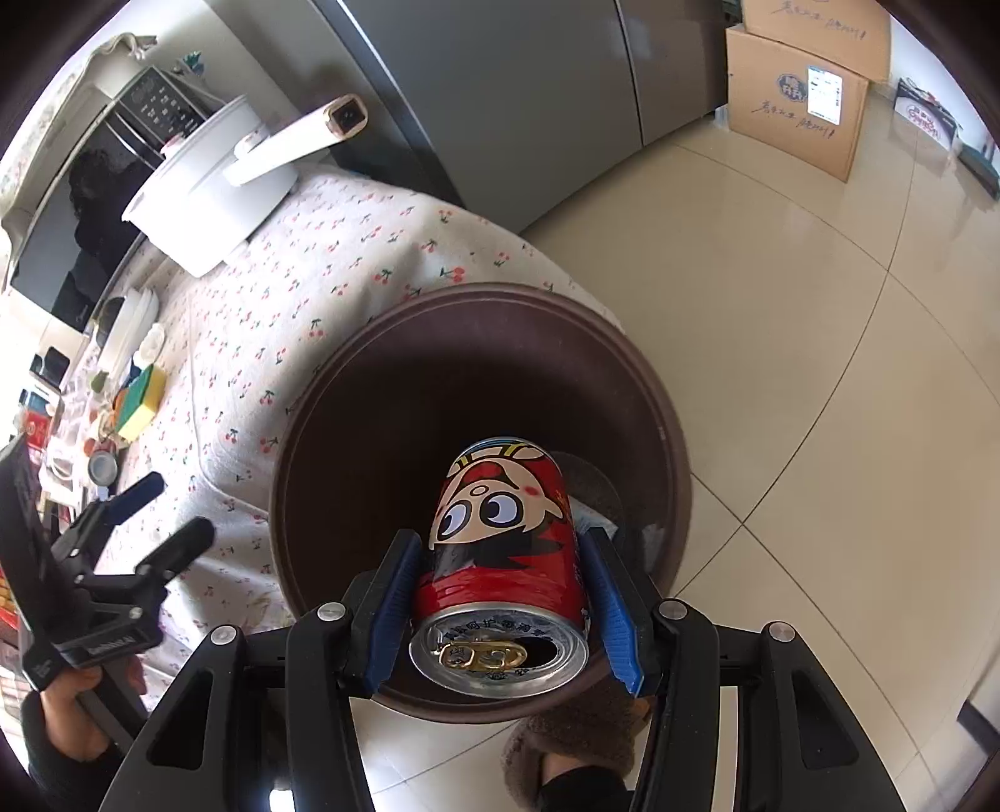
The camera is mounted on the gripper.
(1) In the real world, how wide is the red drink can at pixel (x=501, y=618), in m? Roughly is fine.
Solution: My estimate is 0.04 metres.
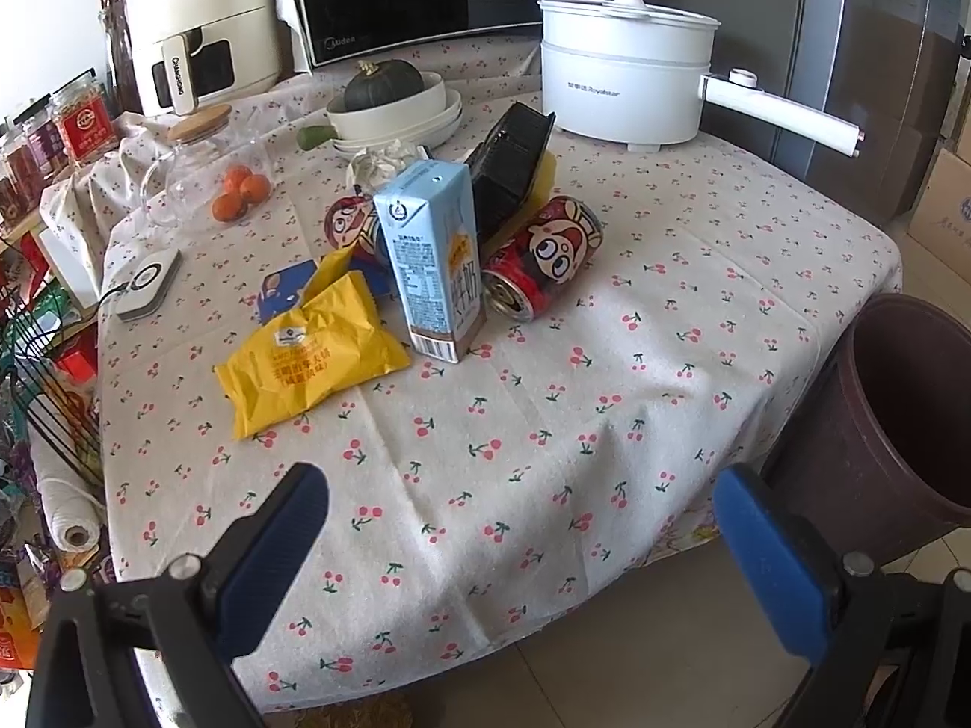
(2) In the real world, how wide is the red can at pixel (x=545, y=254), in m? Roughly is fine.
Solution: My estimate is 0.05 metres.
